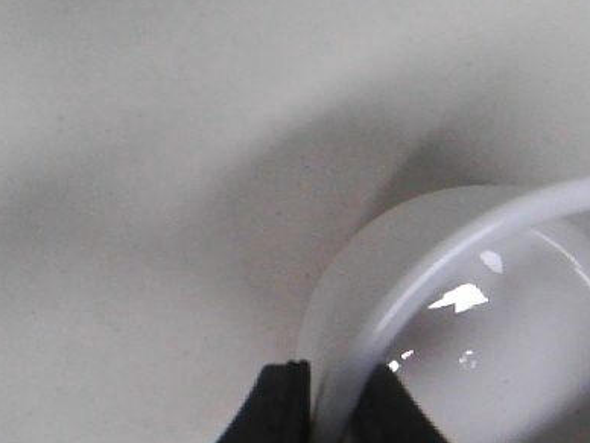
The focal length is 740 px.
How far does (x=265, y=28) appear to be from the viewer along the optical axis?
188 millimetres

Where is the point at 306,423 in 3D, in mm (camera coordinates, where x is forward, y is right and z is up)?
(103, 2, -28)

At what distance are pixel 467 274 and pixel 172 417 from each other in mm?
81

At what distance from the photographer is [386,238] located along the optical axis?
17.9 cm

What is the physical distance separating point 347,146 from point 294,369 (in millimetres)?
85

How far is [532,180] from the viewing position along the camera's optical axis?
0.19 m

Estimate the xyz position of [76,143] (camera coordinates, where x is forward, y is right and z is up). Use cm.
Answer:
(18.4, -5.3, 1.9)

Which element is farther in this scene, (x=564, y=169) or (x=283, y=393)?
(x=564, y=169)

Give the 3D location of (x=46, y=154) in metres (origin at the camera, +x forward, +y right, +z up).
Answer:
(0.183, -0.060, 0.016)

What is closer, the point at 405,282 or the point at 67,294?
the point at 405,282

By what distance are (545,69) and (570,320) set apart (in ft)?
0.21

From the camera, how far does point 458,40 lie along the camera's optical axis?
0.19 meters

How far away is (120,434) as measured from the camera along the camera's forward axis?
0.18m

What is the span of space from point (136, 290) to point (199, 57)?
5.9 centimetres

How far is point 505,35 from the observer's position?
0.631 feet

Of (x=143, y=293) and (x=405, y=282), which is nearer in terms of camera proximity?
(x=405, y=282)

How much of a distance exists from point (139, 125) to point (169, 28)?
0.082 feet

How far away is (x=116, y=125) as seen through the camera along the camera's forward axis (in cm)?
18.5

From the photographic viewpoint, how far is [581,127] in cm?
19.4

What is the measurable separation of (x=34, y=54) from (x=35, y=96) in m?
0.01

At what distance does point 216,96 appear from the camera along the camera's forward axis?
18.7 centimetres
